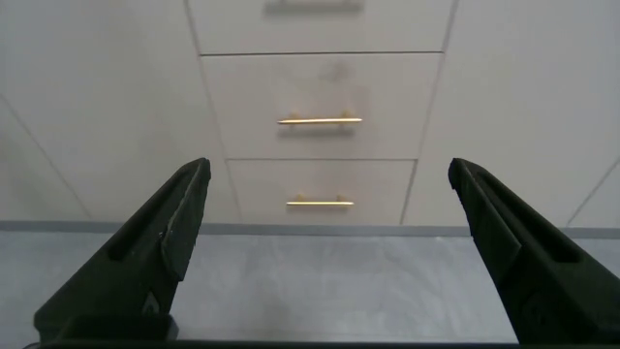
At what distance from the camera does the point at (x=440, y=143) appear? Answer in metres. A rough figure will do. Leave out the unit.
0.65
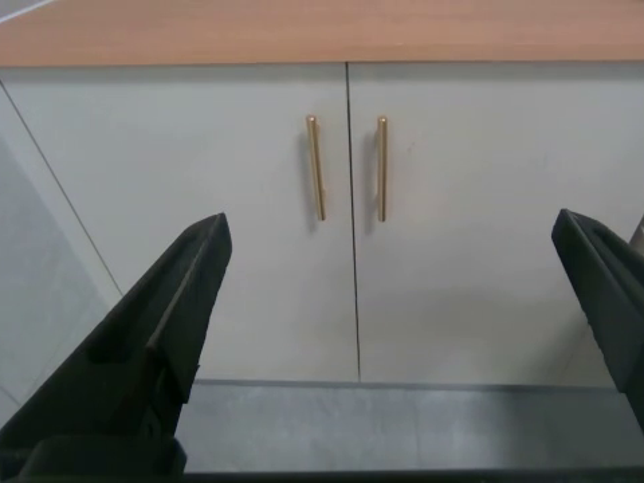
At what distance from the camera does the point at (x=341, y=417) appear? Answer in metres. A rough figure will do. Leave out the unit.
0.94
